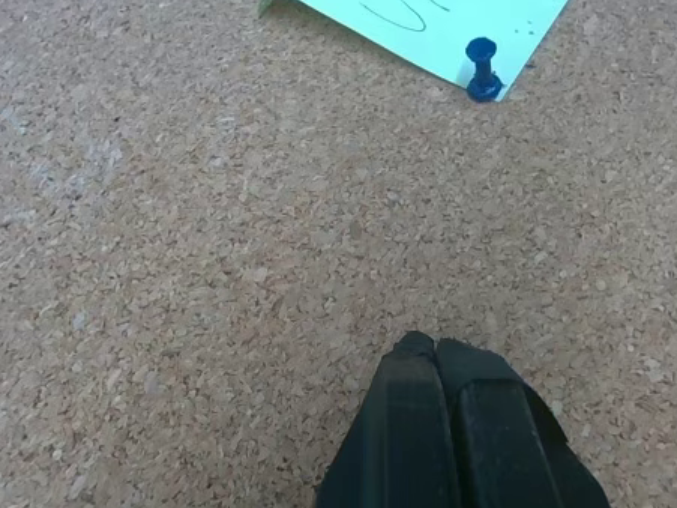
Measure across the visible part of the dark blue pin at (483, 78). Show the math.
Actual size ≈ 1.4 cm
Endpoints: (482, 38), (485, 101)
Size in the image = sqrt((485 - 482)^2 + (101 - 38)^2) = 63 px
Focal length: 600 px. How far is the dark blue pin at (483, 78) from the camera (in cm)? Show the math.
Depth = focal length * actual size / size in the image = 600 * 1.4 / 63 = 13.3 cm
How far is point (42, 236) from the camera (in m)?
0.126
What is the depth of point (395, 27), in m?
0.155
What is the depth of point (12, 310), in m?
0.118
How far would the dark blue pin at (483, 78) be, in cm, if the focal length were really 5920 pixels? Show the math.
Depth = focal length * actual size / size in the image = 5920 * 1.4 / 63 = 131.6 cm
